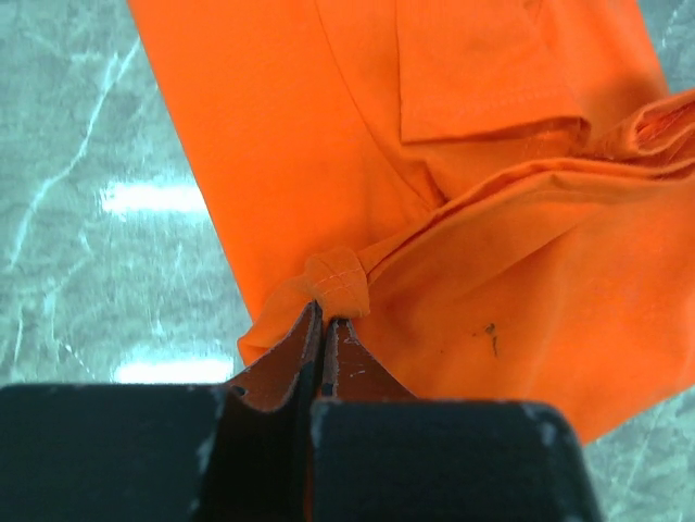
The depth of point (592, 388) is 8.7 in.
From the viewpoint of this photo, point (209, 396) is 1.4 in away.
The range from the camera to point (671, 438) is 9.7 in.
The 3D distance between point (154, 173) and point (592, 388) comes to 9.7 in.
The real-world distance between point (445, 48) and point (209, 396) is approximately 8.2 in.
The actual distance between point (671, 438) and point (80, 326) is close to 12.9 in.
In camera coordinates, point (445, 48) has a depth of 7.9 in.
